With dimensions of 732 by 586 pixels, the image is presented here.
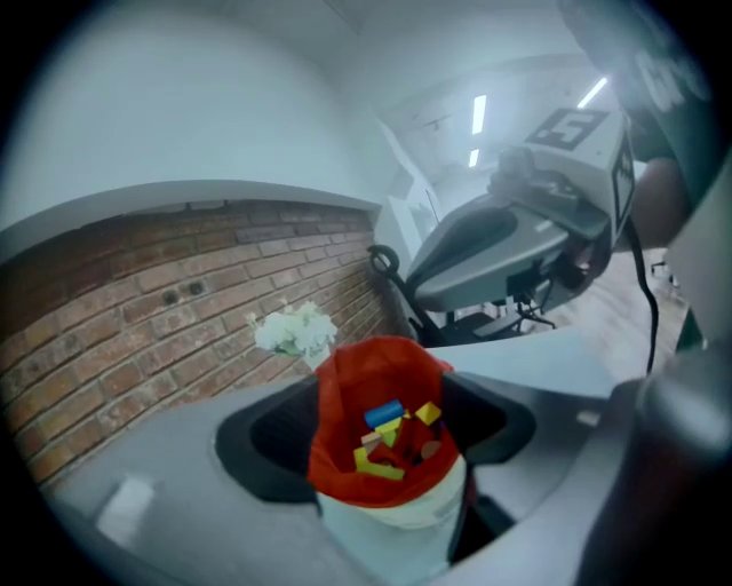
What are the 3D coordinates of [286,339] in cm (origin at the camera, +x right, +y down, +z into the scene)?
(-15.7, 9.0, 28.7)

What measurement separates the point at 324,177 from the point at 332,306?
579 millimetres

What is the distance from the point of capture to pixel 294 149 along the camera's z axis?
1.792ft

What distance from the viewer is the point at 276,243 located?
0.576 metres

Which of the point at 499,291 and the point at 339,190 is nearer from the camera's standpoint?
the point at 499,291

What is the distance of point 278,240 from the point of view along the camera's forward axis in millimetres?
584

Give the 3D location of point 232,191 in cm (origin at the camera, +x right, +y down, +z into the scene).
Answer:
(-41.8, -29.2, 38.8)

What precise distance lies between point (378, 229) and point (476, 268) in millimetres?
1226

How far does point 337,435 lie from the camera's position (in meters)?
0.187

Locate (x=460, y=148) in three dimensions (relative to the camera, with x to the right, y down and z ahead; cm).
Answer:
(207.5, -338.2, 316.6)

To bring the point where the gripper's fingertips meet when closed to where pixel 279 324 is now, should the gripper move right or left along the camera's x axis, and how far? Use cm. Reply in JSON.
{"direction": "left", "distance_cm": 18.6}

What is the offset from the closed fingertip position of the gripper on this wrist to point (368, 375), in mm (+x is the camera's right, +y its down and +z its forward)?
(-15, 79, 138)

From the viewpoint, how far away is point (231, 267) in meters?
0.428

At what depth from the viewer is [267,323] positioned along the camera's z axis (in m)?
0.303

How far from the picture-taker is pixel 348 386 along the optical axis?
235 millimetres

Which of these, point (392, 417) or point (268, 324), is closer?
point (392, 417)

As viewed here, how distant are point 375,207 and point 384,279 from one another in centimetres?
52.0

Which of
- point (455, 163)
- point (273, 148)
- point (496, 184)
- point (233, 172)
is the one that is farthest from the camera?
point (455, 163)

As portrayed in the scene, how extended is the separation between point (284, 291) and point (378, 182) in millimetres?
999

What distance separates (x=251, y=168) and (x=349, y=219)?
668 mm

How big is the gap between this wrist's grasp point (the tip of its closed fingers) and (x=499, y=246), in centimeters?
10.4

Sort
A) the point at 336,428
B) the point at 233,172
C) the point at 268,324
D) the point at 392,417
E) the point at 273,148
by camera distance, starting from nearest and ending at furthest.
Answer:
the point at 336,428, the point at 392,417, the point at 268,324, the point at 233,172, the point at 273,148

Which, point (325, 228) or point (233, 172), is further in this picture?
point (325, 228)

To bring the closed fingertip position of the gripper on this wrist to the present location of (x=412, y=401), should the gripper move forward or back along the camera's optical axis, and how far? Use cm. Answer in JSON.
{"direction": "forward", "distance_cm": 13.0}

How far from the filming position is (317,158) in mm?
656

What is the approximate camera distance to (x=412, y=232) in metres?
1.345

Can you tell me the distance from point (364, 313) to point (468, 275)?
869mm
